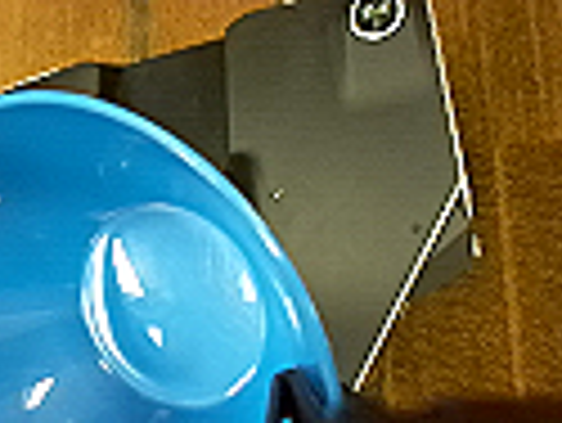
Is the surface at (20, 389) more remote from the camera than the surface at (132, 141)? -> Yes.
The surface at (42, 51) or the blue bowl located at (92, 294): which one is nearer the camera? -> The blue bowl located at (92, 294).
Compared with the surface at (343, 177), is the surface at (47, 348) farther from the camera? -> No.
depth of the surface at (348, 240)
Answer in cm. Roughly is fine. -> 41 cm.
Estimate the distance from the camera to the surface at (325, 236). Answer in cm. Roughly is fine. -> 41 cm.
